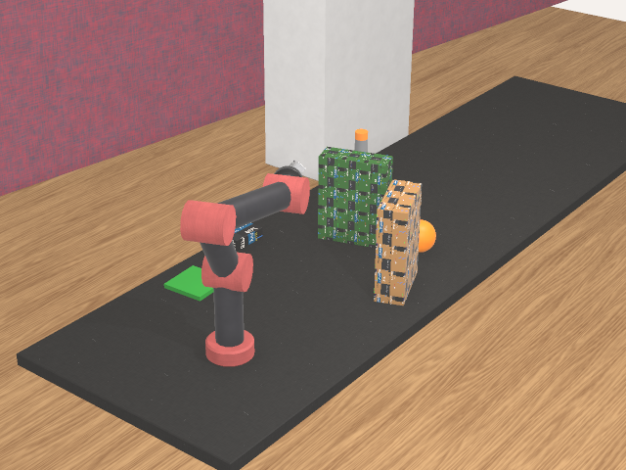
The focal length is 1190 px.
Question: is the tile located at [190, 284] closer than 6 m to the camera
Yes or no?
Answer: yes

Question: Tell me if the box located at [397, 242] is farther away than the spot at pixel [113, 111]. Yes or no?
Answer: no

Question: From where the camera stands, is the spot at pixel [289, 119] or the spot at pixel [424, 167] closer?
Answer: the spot at pixel [424, 167]

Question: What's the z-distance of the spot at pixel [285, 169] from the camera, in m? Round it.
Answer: 2.5 m

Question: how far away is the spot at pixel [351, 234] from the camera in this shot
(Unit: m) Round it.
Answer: 2.7 m

